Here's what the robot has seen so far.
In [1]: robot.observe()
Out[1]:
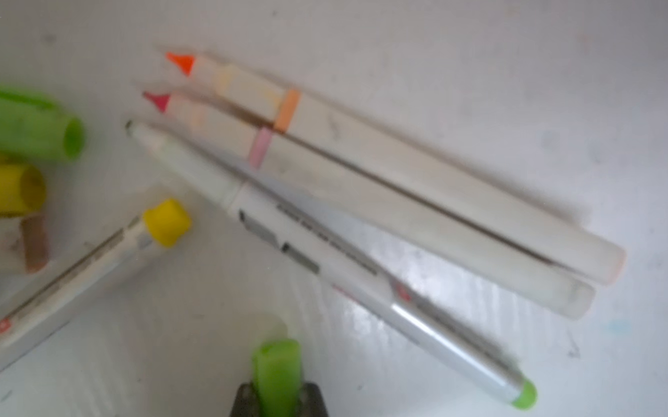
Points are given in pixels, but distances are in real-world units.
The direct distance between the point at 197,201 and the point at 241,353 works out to 44 mm.
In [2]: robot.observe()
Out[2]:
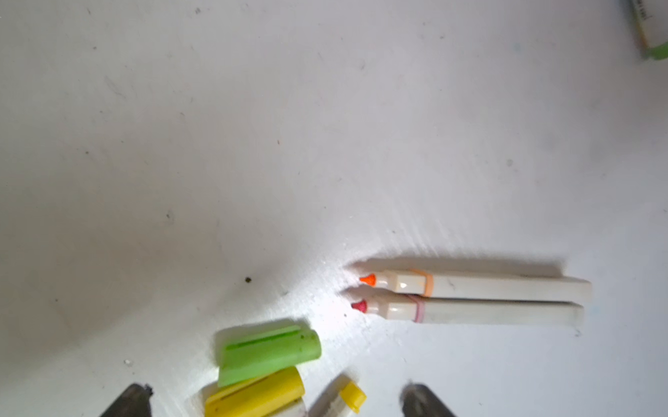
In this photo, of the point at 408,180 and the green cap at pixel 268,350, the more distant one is the point at 408,180.
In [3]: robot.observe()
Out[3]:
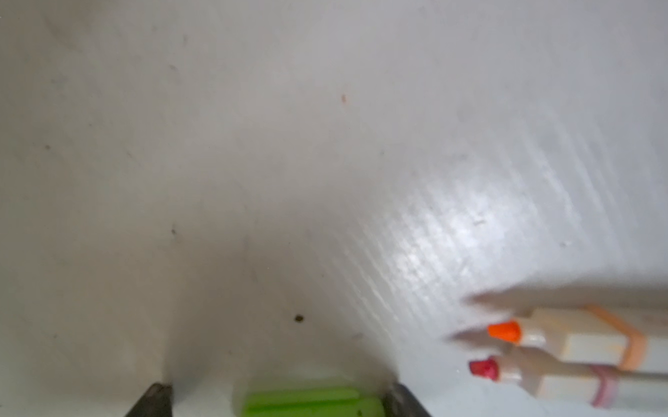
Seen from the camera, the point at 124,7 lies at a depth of 62 mm.
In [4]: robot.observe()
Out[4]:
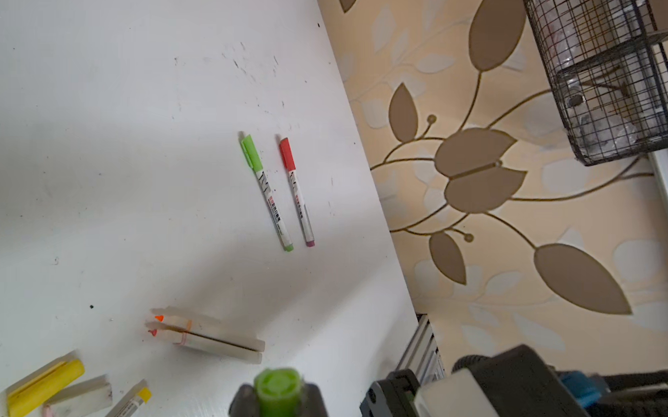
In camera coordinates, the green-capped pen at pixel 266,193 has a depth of 400 mm.
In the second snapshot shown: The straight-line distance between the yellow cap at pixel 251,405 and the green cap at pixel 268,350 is 21 mm.
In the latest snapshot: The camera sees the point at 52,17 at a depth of 234 mm.
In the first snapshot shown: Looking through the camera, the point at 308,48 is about 81 mm away.
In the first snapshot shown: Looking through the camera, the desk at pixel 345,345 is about 100 mm away.
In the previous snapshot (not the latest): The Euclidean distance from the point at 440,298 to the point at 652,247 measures 48 mm.
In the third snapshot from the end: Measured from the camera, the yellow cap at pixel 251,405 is 126 mm away.
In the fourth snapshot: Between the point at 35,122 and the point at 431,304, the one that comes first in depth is the point at 35,122.
